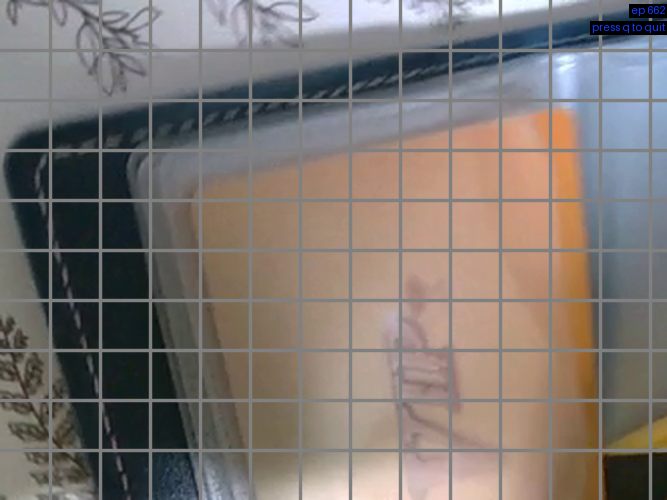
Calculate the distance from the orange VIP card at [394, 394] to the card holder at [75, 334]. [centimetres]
4.3 cm
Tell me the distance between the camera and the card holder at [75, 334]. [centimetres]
10.0 cm
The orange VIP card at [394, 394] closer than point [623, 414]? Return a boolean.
True
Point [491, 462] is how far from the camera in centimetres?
11.5 cm
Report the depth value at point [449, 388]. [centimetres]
11.0 cm
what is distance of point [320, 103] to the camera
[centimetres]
10.7 cm
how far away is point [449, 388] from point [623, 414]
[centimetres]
5.7 cm
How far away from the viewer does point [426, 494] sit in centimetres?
11.3 cm
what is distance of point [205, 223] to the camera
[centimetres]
9.7 cm
